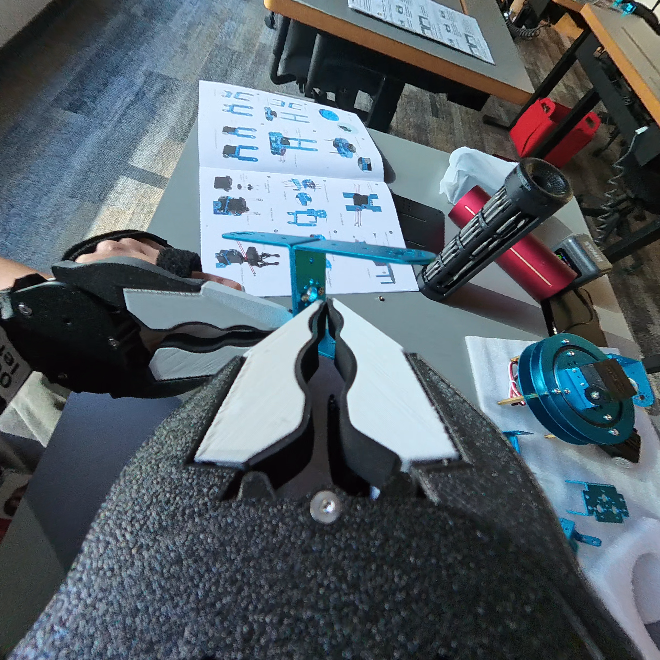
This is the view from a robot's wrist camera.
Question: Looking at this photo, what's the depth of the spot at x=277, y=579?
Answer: About 4.3 cm.

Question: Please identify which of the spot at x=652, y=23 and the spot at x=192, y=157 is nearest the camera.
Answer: The spot at x=192, y=157 is the nearer one.

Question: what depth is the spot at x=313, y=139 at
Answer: The camera is 45.1 cm from the spot at x=313, y=139.

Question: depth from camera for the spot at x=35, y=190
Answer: Its depth is about 112.3 cm.

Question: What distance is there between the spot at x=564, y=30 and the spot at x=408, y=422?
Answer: It comes to 624.8 cm.

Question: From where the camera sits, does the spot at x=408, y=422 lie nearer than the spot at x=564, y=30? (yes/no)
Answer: yes

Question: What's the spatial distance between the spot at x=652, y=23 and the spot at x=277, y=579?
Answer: 425.8 cm

